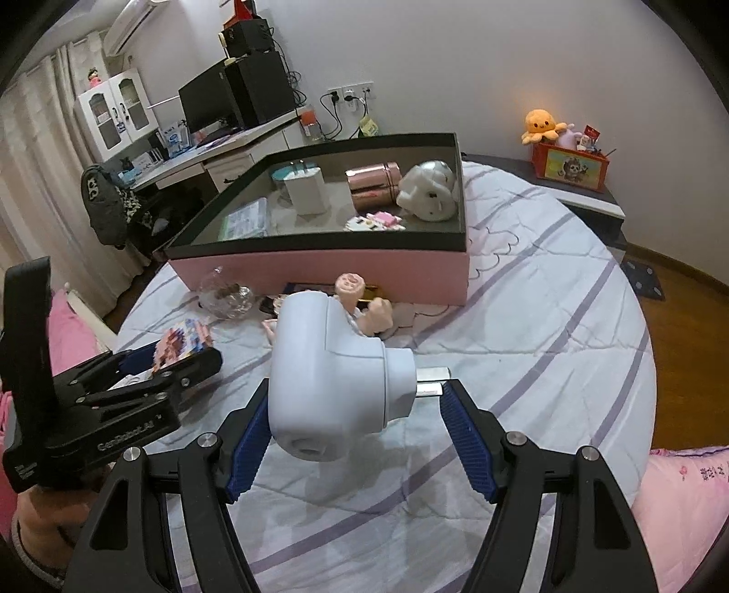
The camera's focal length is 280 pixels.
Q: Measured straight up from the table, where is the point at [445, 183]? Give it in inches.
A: 1.5 inches
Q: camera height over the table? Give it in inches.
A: 5.9 inches
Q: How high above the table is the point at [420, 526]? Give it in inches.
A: 0.0 inches
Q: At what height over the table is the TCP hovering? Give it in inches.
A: 1.2 inches
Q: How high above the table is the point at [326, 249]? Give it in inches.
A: 1.7 inches
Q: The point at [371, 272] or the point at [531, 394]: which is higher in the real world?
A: the point at [371, 272]
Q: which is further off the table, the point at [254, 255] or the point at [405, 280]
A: the point at [254, 255]
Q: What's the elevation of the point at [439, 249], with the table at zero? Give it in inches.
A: 1.8 inches
